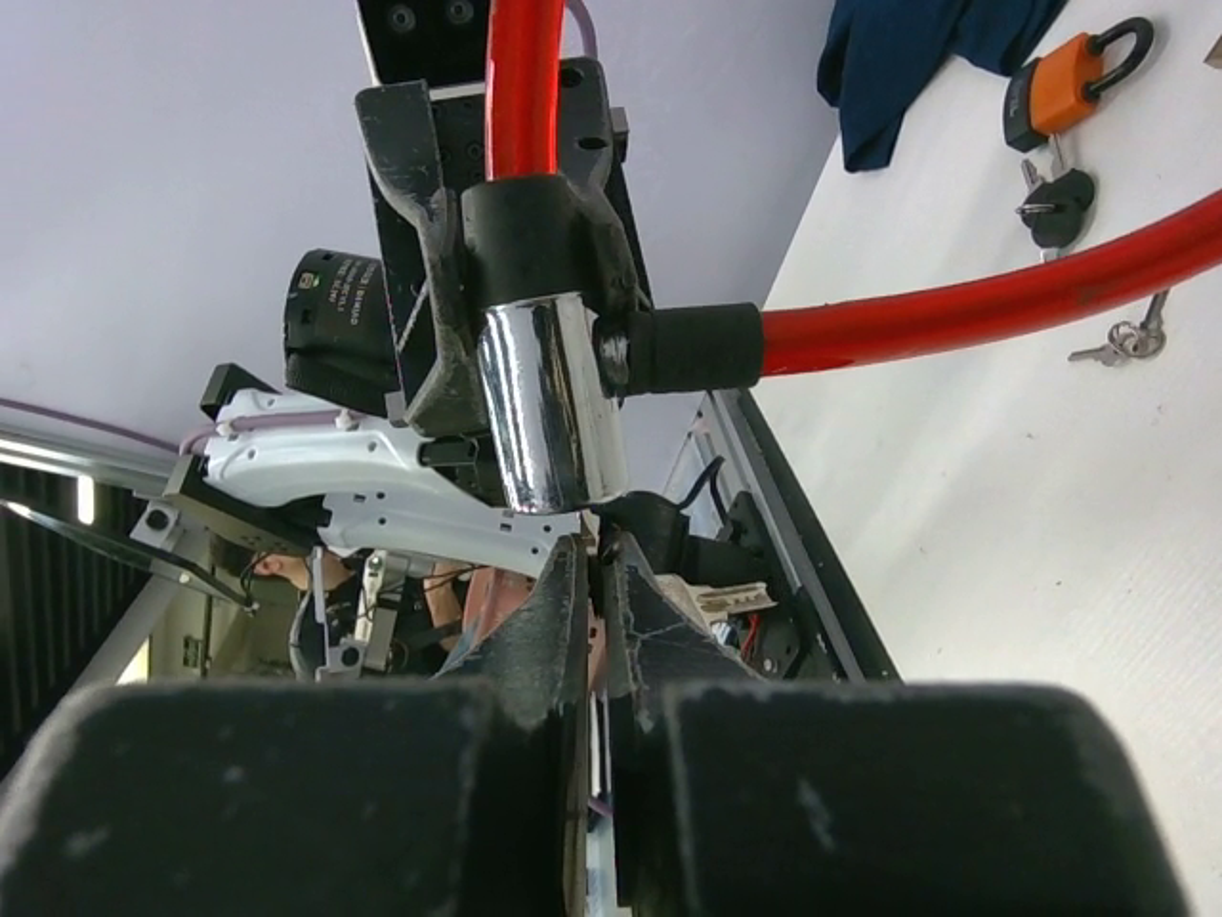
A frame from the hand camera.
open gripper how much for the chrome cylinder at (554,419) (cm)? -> 2.1
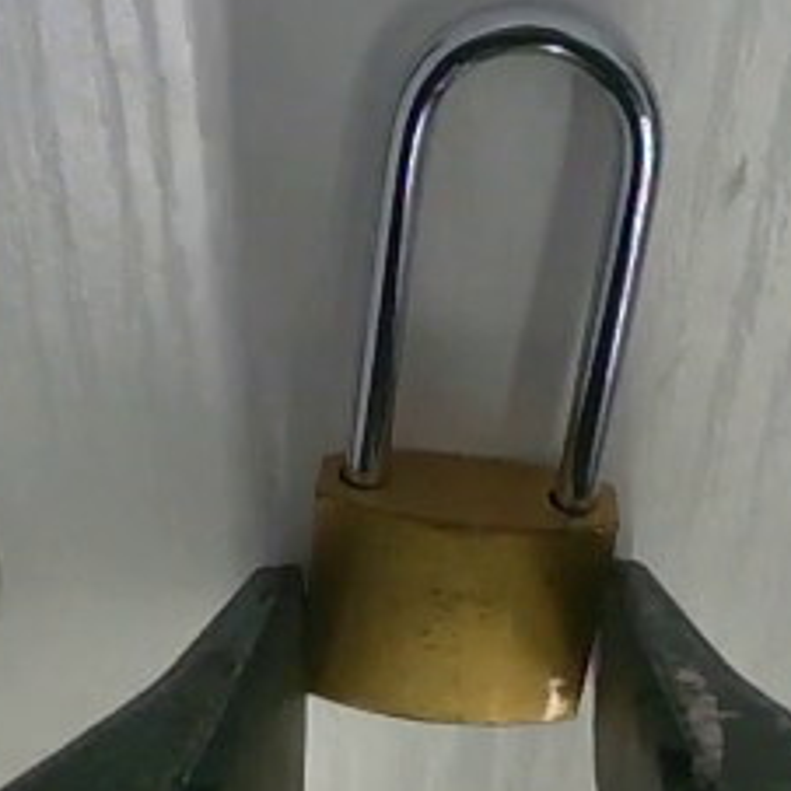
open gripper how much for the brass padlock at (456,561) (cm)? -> 2.4
